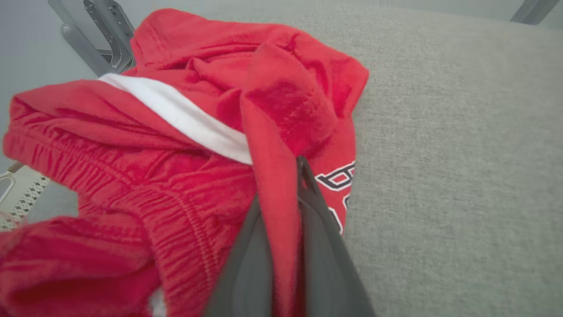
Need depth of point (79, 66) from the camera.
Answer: Estimated at 0.509 metres.
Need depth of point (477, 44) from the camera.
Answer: Estimated at 0.189 metres.
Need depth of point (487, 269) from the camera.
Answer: Estimated at 0.091 metres.
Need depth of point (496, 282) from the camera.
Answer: Estimated at 0.088 metres.
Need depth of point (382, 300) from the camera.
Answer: Estimated at 0.088 metres.
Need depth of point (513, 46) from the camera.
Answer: Estimated at 0.186 metres.
